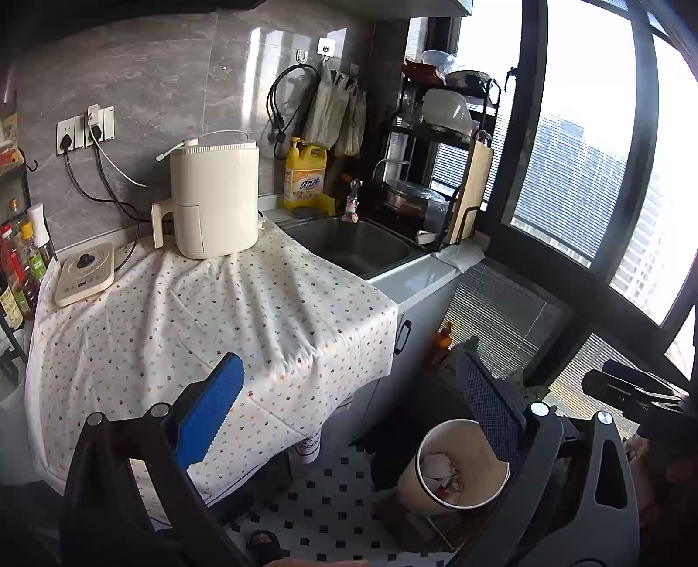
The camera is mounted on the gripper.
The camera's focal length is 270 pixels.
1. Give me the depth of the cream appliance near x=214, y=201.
487 mm
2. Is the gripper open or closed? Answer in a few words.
It is open
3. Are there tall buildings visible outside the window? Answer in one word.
Yes
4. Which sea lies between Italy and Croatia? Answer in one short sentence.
The Adriatic Sea lies between Italy and Croatia.
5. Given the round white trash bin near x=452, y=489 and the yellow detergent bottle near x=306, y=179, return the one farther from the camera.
The yellow detergent bottle
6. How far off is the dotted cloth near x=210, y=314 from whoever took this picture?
416 mm
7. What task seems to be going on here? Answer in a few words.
Possibly tidying the kitchen
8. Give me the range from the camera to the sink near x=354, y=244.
895 mm
